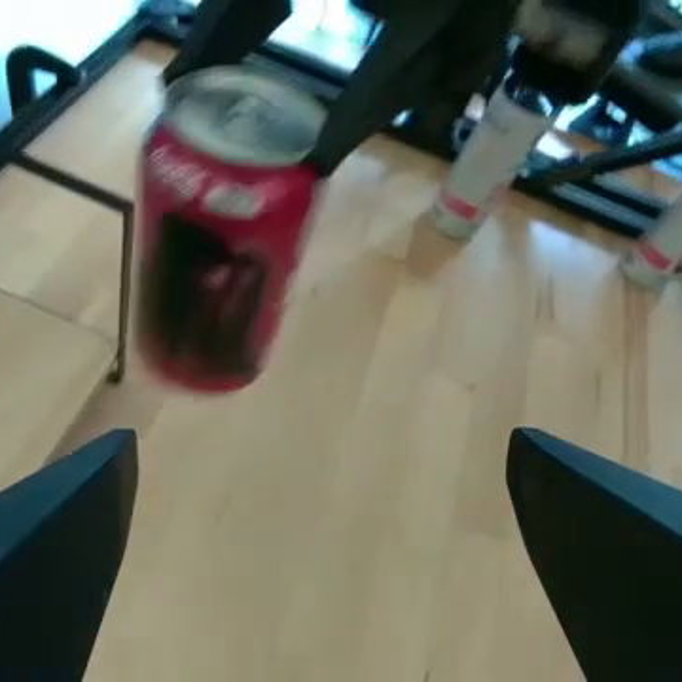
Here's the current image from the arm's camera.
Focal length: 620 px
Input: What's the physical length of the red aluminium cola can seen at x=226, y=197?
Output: 12.5 centimetres.
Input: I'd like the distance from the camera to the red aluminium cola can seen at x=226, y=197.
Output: 19.5 centimetres.
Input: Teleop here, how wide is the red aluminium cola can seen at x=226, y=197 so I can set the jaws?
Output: 6.0 centimetres.
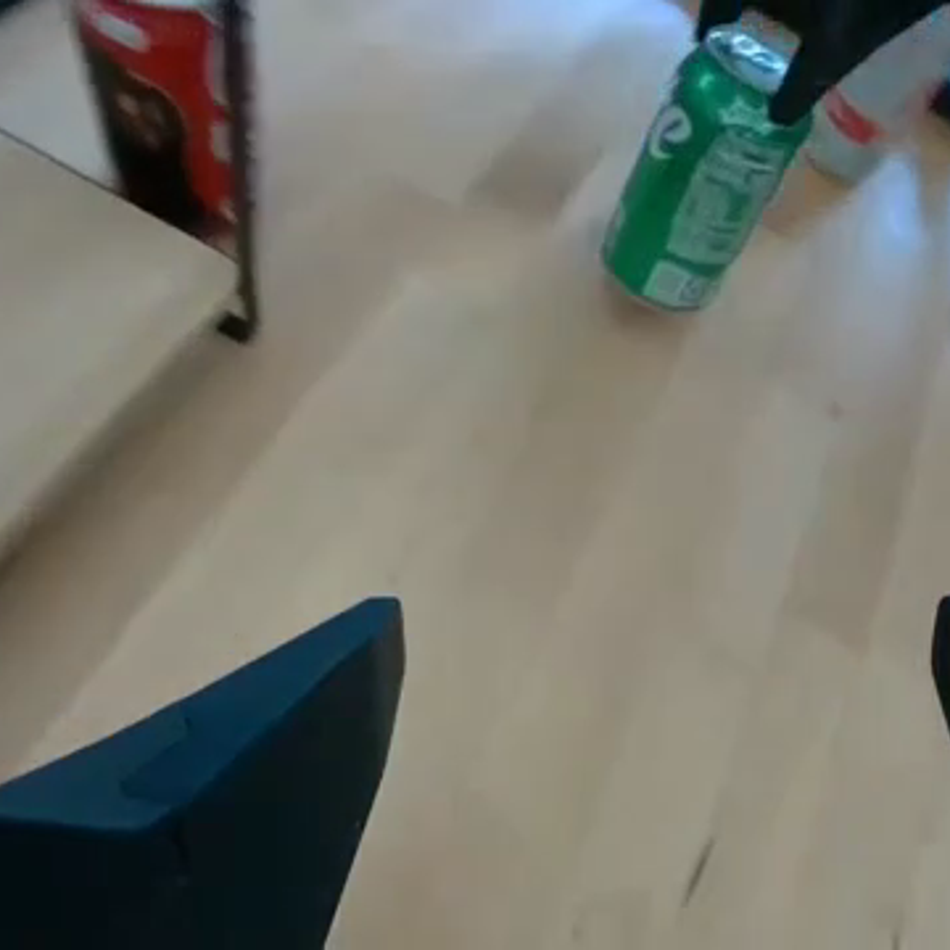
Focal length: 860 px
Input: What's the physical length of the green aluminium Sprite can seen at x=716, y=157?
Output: 12.8 centimetres.
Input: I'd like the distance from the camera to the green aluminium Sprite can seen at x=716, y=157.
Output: 37.1 centimetres.
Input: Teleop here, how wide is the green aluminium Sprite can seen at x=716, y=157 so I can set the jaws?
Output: 6.2 centimetres.
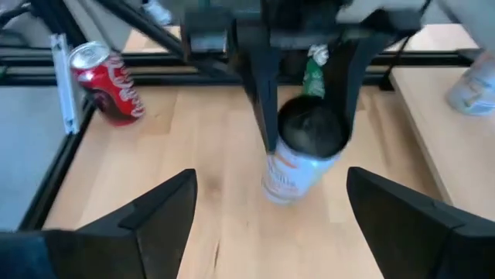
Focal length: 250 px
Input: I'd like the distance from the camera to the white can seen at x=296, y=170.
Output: 19.5 centimetres.
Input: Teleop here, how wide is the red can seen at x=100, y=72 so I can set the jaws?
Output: 6.3 centimetres.
